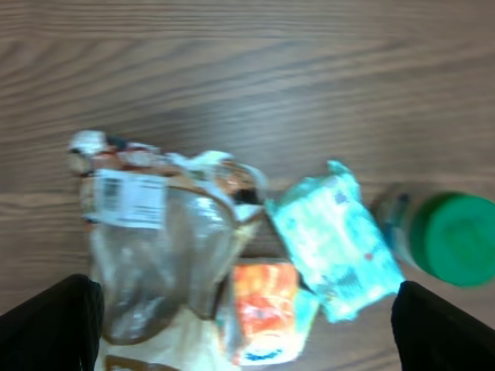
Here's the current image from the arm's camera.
Give me the width of the white barcode label, please. Give it in m. Digits only.
Answer:
0.049
Next, the distance between the white barcode label at (130, 192) and the jar at (445, 227). Give it in m. Digits only.
Answer:
0.221
